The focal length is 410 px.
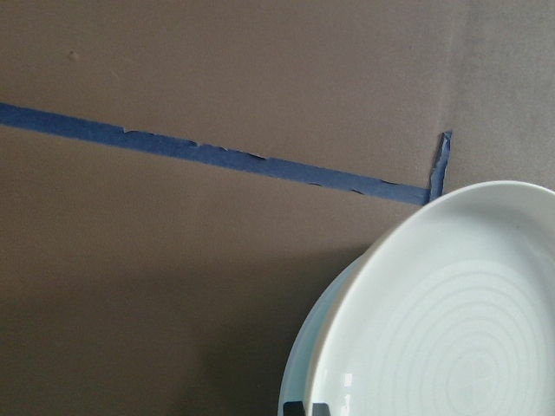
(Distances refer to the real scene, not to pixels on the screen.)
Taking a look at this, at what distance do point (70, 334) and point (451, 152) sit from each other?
0.703 ft

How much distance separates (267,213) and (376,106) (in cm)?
8.2

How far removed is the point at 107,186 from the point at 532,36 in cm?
25.2

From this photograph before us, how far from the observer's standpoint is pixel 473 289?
18.7cm

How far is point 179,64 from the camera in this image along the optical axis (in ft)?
0.635

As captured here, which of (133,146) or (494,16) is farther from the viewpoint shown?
(494,16)

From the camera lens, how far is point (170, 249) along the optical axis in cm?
19.3

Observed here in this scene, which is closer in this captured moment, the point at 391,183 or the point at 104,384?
the point at 104,384

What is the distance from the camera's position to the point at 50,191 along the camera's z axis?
0.181 m

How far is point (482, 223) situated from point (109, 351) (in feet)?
0.581

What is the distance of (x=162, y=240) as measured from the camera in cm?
19.2

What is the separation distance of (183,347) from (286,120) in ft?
0.402

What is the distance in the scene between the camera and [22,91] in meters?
0.178

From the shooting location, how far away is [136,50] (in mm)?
189

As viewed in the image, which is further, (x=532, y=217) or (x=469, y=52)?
(x=469, y=52)

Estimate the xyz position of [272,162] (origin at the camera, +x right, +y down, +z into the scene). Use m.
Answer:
(-0.002, -0.027, 0.204)

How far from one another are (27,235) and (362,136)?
16.7 cm

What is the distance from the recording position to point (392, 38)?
21.9 centimetres

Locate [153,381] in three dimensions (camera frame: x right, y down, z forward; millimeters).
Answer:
(-58, 78, 192)

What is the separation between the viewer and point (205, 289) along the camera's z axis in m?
0.197

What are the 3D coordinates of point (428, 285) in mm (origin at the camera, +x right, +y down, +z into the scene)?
(66, 31, 179)
